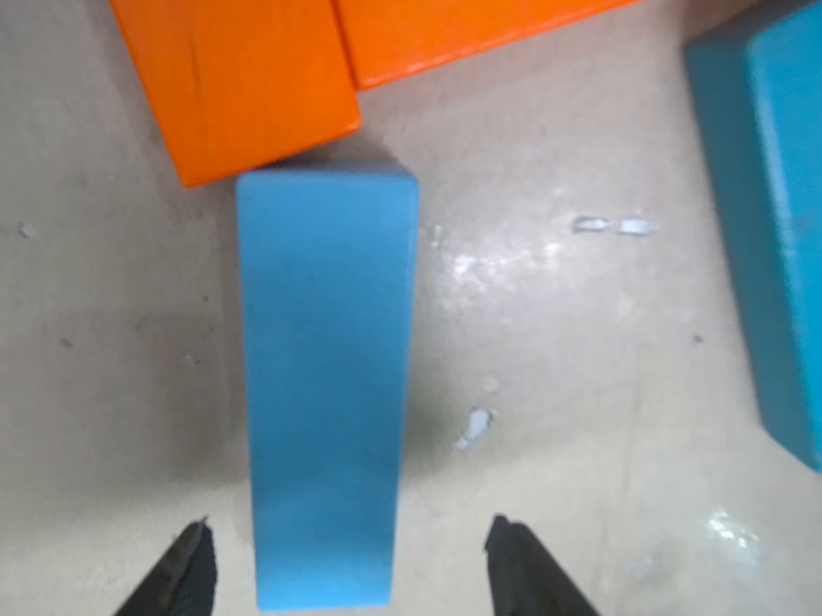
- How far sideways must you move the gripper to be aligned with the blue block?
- left: 0.6 centimeters
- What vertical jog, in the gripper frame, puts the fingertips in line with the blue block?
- up: 3.8 centimeters
